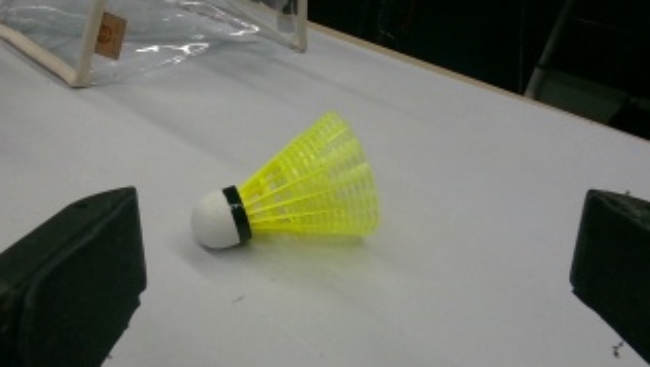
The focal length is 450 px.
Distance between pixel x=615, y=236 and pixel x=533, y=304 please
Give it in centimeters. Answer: Approximately 14.8 cm.
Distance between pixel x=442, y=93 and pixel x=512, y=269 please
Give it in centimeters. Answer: Approximately 24.8 cm.
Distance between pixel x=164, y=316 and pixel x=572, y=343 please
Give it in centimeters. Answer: Approximately 17.3 cm.
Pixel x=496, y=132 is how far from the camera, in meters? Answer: Approximately 0.380 m.
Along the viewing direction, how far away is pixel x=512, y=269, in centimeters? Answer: Approximately 23.2 cm.
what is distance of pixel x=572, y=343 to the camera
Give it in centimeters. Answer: Approximately 19.6 cm.
